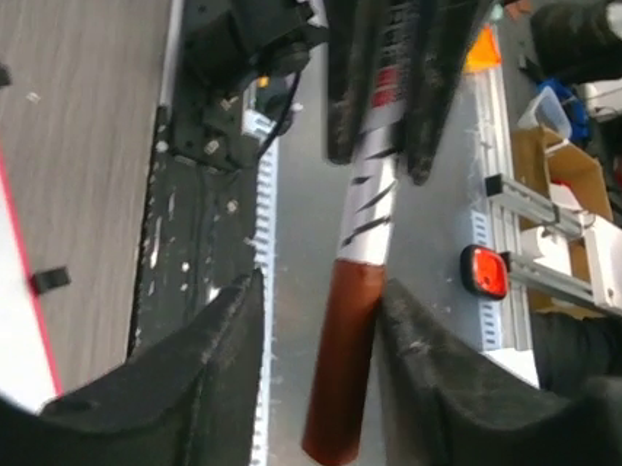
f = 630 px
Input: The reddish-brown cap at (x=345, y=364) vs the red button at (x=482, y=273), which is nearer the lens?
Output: The reddish-brown cap.
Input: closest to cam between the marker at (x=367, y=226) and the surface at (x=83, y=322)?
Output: The marker at (x=367, y=226).
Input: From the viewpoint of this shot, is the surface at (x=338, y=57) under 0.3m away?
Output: Yep.
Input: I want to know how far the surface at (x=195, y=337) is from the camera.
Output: ~0.101m.
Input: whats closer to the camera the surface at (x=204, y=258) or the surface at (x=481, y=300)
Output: The surface at (x=204, y=258).
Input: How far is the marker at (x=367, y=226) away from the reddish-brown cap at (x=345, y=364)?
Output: ~0.029m.
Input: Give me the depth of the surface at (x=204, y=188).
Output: ~0.542m.
